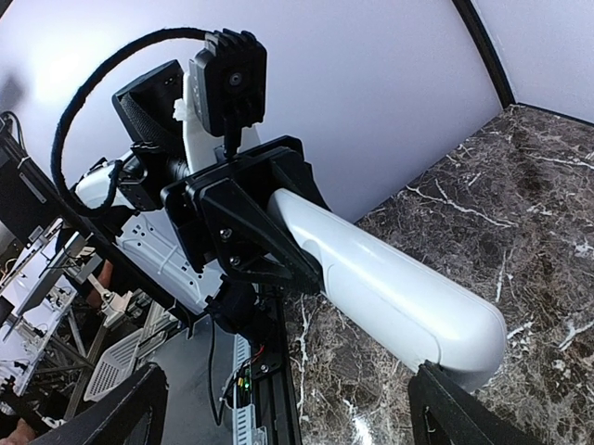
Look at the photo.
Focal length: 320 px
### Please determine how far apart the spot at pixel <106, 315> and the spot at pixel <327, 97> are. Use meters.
1.263 metres

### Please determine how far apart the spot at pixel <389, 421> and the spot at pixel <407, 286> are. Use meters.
0.322 metres

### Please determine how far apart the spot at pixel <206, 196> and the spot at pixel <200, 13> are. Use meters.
0.531 metres

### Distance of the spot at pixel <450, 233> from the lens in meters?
0.481 metres

